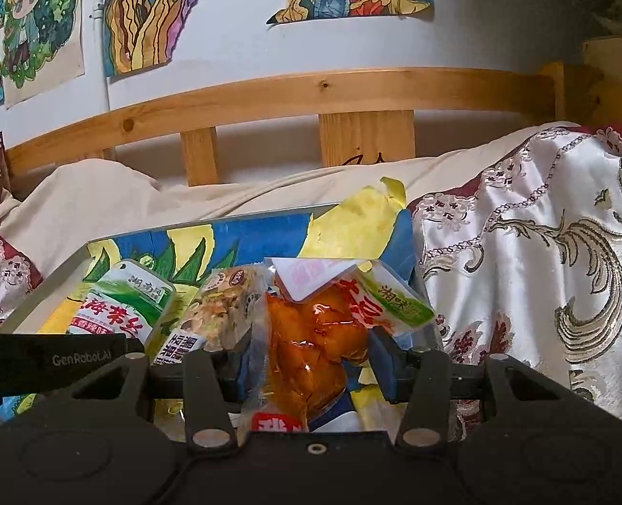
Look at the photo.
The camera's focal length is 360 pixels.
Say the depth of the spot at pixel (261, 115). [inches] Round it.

17 in

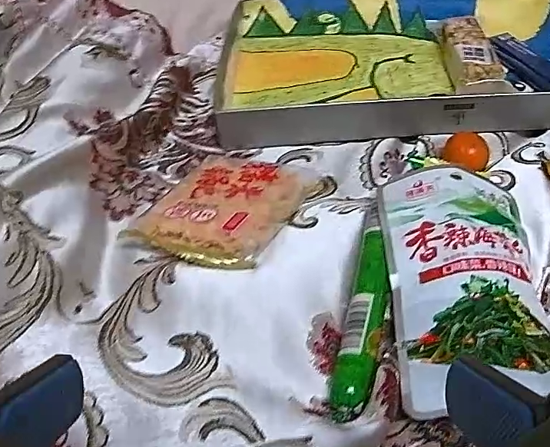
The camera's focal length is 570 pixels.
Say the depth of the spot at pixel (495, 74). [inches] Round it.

17 in

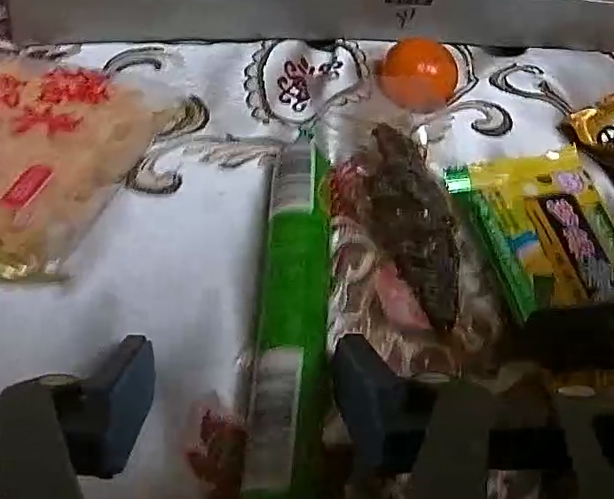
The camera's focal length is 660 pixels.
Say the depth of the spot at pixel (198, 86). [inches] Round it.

10 in

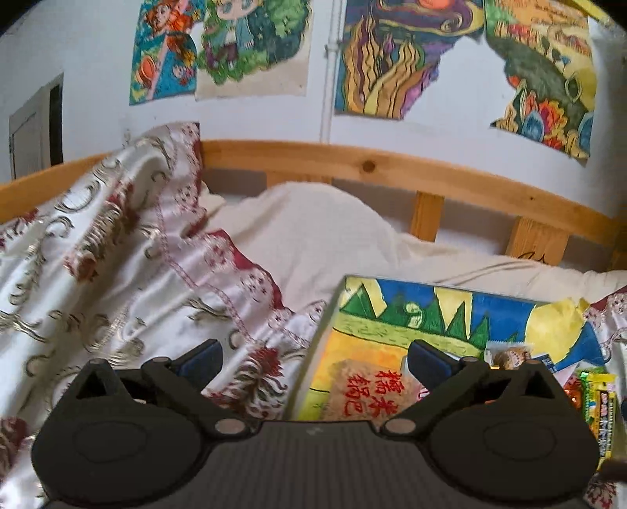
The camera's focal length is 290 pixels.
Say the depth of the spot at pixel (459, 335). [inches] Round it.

12 in

